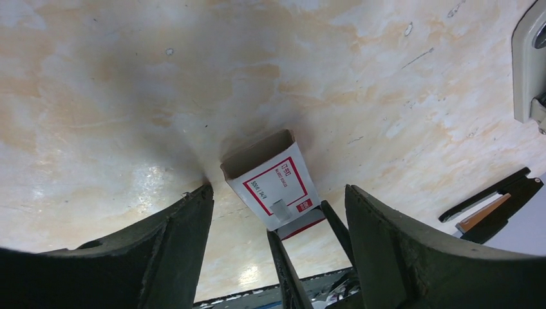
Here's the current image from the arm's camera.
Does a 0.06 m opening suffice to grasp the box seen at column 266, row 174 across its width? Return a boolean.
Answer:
true
